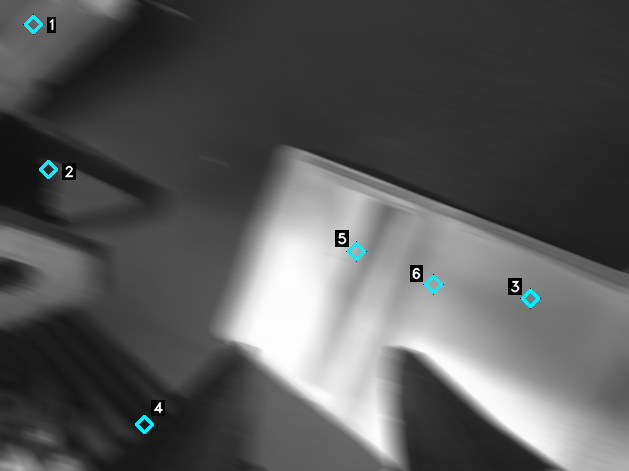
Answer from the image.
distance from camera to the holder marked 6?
144 millimeters
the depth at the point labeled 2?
182 millimeters
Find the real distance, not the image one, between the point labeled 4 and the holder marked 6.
204 millimeters
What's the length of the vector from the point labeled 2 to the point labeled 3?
213 millimeters
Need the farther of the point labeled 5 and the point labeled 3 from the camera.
the point labeled 5
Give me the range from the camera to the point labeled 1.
239 millimeters
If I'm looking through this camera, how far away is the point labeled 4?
239 millimeters
